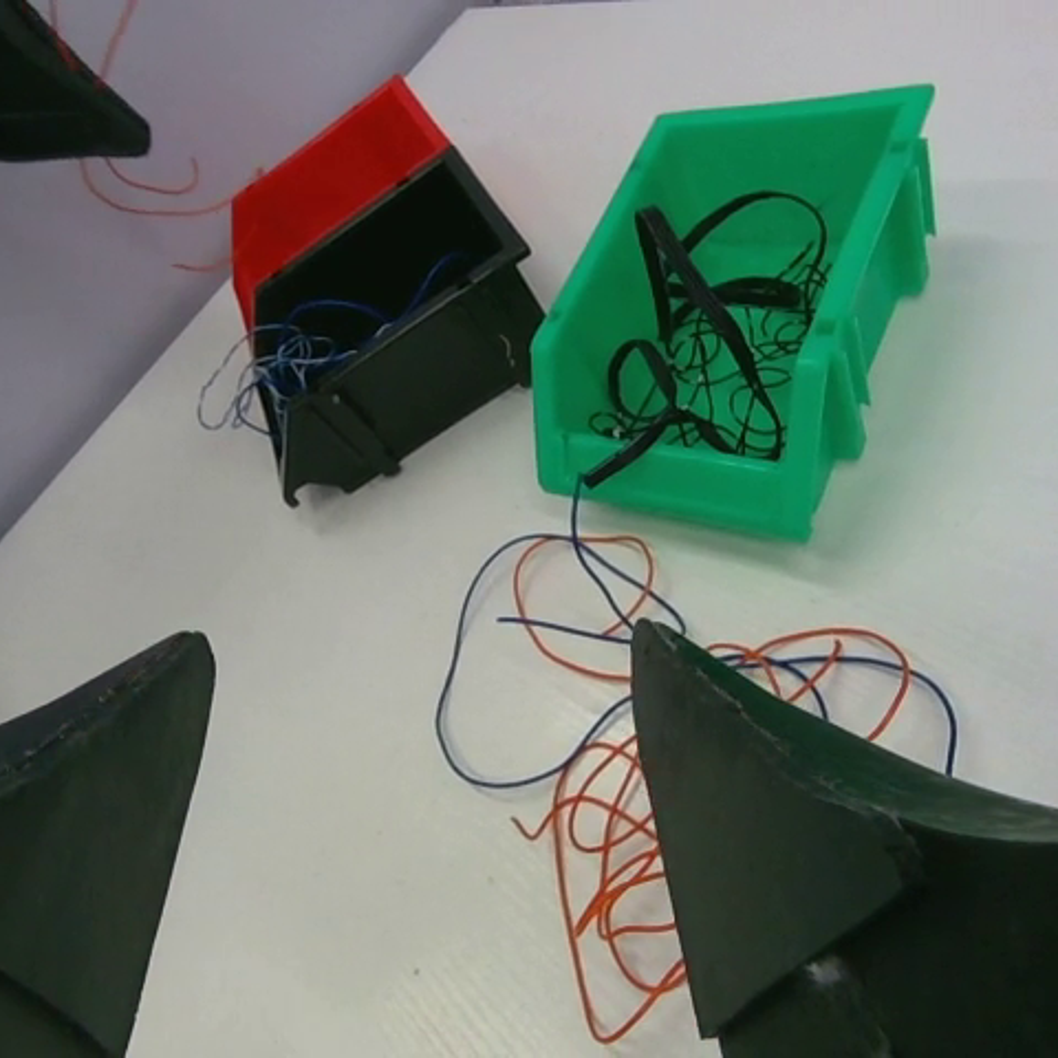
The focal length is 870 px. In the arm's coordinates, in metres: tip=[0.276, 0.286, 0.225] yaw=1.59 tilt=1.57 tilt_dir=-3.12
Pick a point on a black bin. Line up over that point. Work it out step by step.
Black bin: at (400, 331)
Going straight down, the gripper lands at: (725, 935)
Gap right in the picture: about -0.077 m
Gap up in the picture: about 0.262 m
Picture right, in the arm's axes = (cos(yaw), sin(yaw)) = (cos(1.59), sin(1.59)) = (-0.019, 1.000)
Picture up, in the arm's axes = (-sin(yaw), cos(yaw)) = (-1.000, -0.019)
Move = gap right * picture right + gap up * picture up = -0.077 * (-0.019, 1.000) + 0.262 * (-1.000, -0.019) = (-0.261, -0.082) m
Target = tip + move = (0.276, 0.286) + (-0.261, -0.082) = (0.015, 0.204) m
Length of the move = sqrt((-0.261)^2 + (-0.082)^2) = 0.274 m
Lined up already (within 0.02 m)? 0.274 >= 0.02, so no
